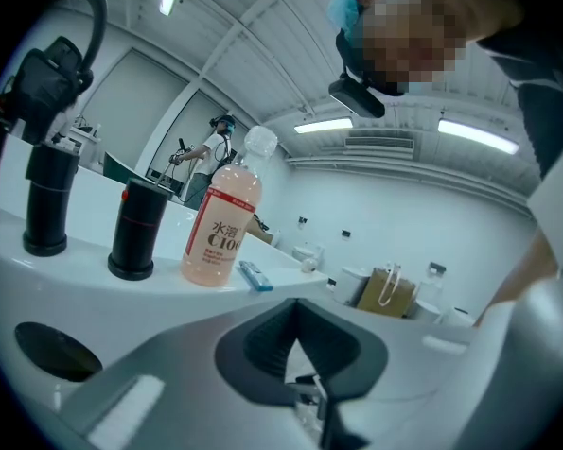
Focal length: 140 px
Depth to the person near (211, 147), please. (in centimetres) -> 120.1 cm
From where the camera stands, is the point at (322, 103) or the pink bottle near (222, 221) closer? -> The pink bottle near (222, 221)
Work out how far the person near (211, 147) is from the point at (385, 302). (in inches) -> 96.8 in
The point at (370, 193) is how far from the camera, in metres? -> 2.466 m
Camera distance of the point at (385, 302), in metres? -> 1.261 m
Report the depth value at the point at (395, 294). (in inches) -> 47.9 in
